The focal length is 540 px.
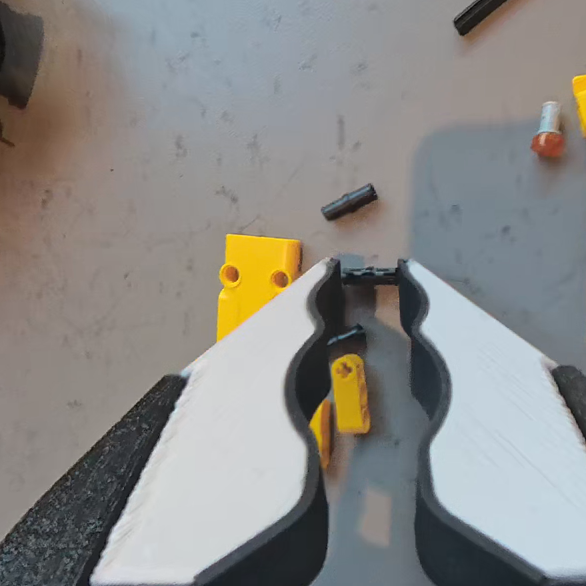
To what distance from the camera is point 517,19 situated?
0.135 meters

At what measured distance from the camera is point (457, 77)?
0.142 metres

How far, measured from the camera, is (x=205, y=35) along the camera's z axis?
17.3 centimetres

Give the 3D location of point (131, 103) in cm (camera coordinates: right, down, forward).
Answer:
(-4.9, -6.0, 18.6)

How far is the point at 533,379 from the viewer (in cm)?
8.8

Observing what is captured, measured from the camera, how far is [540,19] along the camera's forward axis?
5.20 inches

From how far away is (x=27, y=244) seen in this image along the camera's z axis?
0.209 metres

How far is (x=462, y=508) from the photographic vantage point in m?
0.067

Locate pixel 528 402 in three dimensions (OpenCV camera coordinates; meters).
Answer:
(0.040, 0.018, 0.083)

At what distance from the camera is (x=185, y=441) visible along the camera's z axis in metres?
0.084

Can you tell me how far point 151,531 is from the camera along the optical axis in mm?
70
